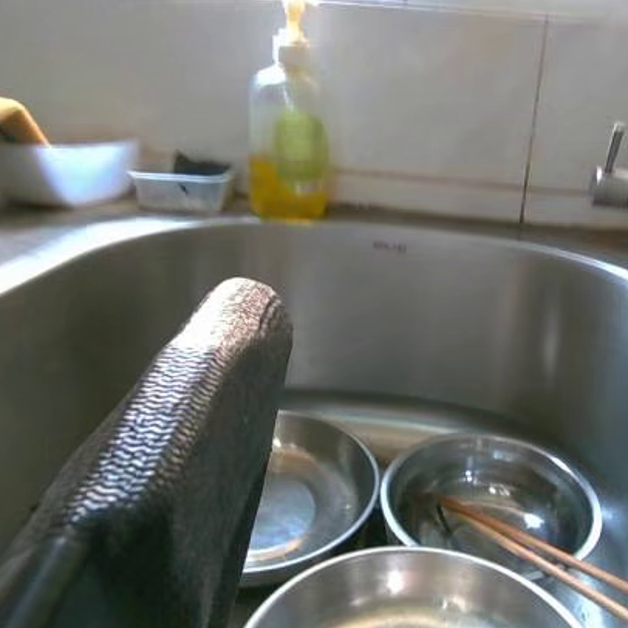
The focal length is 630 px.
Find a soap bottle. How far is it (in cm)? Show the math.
Pixel: (290, 144)
Endpoints: (249, 104), (320, 104)
Apparent size = 320 − 249 = 71 px
True size ≈ 6.4 cm
Depth = focal length × true size ÷ apparent size = 630 × 6.4 ÷ 71 = 56.8 cm
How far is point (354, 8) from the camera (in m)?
0.565
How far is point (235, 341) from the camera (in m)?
0.079
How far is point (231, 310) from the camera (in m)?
0.088
